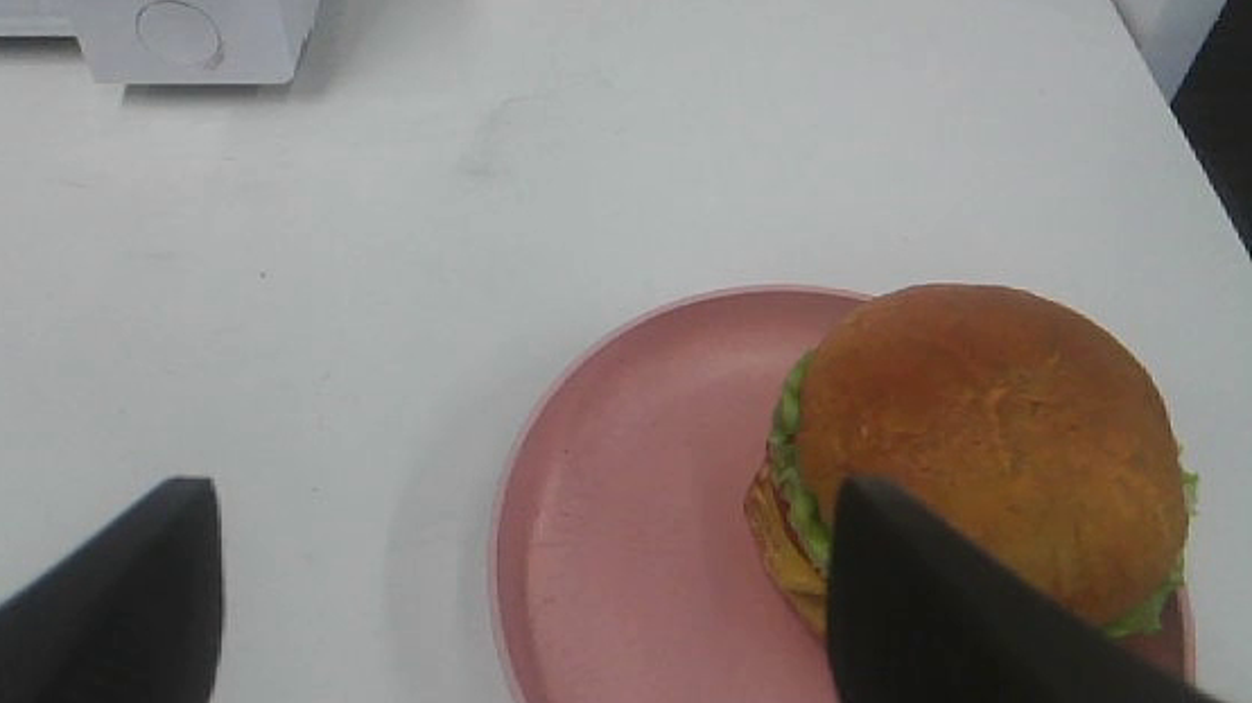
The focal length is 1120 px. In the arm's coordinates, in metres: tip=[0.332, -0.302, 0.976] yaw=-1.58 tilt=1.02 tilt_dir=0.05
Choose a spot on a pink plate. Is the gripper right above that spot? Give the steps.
Pink plate: pixel (629, 634)
Where the gripper would land: below the picture
Error right in the picture ≈ 0.016 m
Error up in the picture ≈ 0.074 m
Picture right, in the arm's axes = (cos(yaw), sin(yaw)) = (cos(-1.58), sin(-1.58)) = (-0.009, -1.000)
Picture up, in the arm's axes = (-sin(yaw), cos(yaw)) = (1.000, -0.009)
Move = error right · picture right + error up · picture up = 0.016 · (-0.009, -1.000) + 0.074 · (1.000, -0.009) = (0.074, -0.017) m
Goal = tip + move = (0.332, -0.302) + (0.074, -0.017) = (0.406, -0.319) m
Length of the move = √(0.074² + (-0.017)²) = 0.076 m
Lined up (within 0.02 m)? 0.076 ≥ 0.02, so no
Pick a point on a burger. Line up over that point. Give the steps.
Burger: pixel (984, 455)
Where the gripper would land: below the picture
Error right in the picture ≈ 0.105 m
Error up in the picture ≈ 0.085 m
Picture right, in the arm's axes = (cos(yaw), sin(yaw)) = (cos(-1.58), sin(-1.58)) = (-0.009, -1.000)
Picture up, in the arm's axes = (-sin(yaw), cos(yaw)) = (1.000, -0.009)
Move = error right · picture right + error up · picture up = 0.105 · (-0.009, -1.000) + 0.085 · (1.000, -0.009) = (0.084, -0.106) m
Goal = tip + move = (0.332, -0.302) + (0.084, -0.106) = (0.416, -0.408) m
Length of the move = √(0.084² + (-0.106)²) = 0.135 m
Lined up before moving (within 0.02 m)? 0.135 ≥ 0.02, so no
